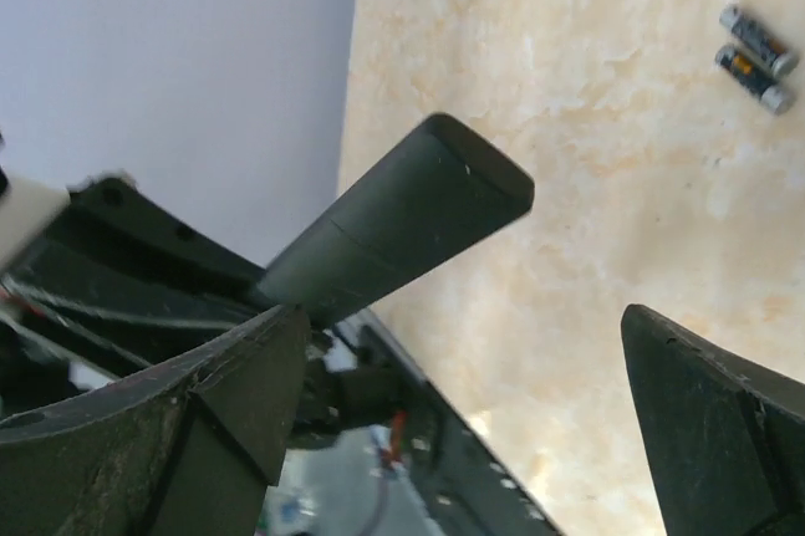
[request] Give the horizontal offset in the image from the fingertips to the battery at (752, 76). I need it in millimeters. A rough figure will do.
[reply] right: 128
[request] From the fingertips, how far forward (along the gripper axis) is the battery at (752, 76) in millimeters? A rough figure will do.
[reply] 130
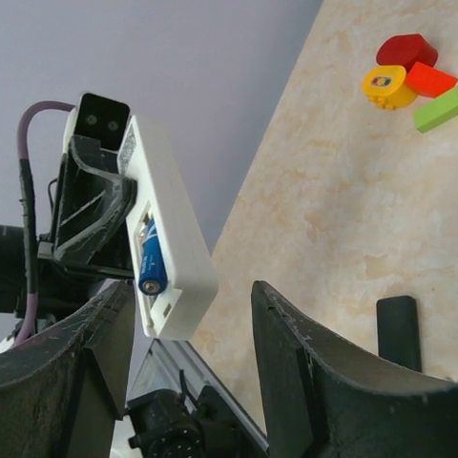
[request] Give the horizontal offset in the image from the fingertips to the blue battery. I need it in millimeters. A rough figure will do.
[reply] left: 16
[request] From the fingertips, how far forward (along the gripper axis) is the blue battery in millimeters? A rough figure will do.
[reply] 10
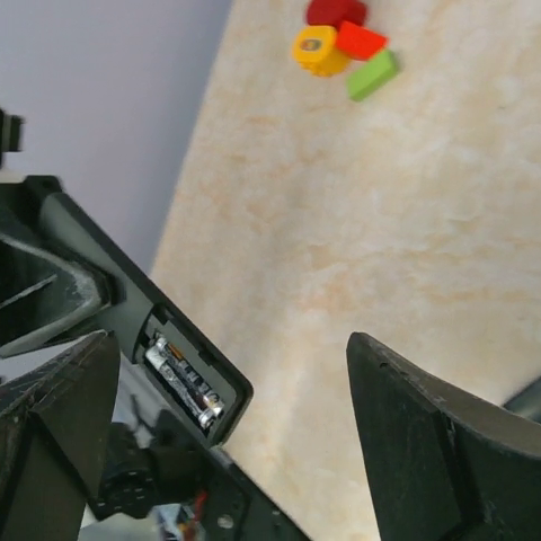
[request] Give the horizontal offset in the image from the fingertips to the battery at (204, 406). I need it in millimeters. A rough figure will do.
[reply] left: 11
